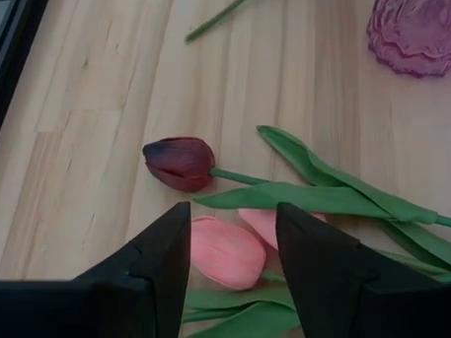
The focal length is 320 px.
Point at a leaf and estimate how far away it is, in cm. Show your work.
Location: (318, 171)
Opposite edges: (263, 138), (417, 221)
Apparent size = √((417 - 263)² + (221 - 138)²) = 175 px
Physical size ≈ 9.6 cm
Depth = focal length · physical size / apparent size = 320 · 9.6 / 175 = 17.6 cm
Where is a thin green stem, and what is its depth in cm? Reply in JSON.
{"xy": [217, 171], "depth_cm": 19.9}
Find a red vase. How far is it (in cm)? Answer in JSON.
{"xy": [436, 21], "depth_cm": 17.4}
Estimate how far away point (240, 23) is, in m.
0.245
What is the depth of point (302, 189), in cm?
16.7
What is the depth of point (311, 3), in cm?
23.7
